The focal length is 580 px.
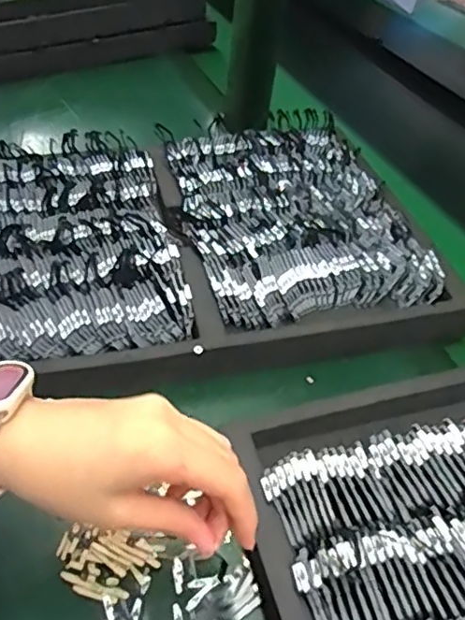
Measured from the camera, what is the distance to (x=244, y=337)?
44.4cm

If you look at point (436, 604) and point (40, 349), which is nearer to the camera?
point (436, 604)

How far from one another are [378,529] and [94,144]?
466 mm

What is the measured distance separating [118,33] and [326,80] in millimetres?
736

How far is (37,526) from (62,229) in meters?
0.25

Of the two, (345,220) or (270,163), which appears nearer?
(345,220)

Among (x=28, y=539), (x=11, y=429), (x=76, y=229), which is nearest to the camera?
(x=11, y=429)

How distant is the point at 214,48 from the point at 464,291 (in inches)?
26.03

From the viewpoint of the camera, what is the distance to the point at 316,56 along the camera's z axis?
1.41m

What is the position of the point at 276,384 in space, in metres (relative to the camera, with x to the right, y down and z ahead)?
(0.033, 0.056, 0.457)

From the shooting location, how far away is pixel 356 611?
1.040 ft

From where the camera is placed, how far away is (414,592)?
1.067ft

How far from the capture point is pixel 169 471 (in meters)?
0.26

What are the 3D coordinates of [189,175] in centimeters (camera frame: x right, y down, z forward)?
(-4.4, -13.7, 57.2)

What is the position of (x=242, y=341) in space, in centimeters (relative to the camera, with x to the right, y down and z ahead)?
(0.7, 2.3, 44.2)

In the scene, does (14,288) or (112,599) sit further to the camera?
(14,288)

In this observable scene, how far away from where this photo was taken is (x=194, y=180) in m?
0.57

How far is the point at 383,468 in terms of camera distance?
1.227 ft

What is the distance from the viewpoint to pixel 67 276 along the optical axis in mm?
468

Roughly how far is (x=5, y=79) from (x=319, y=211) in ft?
1.72

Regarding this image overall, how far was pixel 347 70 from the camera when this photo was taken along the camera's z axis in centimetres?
139.7

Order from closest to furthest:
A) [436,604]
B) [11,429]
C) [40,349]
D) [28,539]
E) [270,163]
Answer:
[11,429], [436,604], [28,539], [40,349], [270,163]

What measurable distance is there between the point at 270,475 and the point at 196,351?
11.1 centimetres
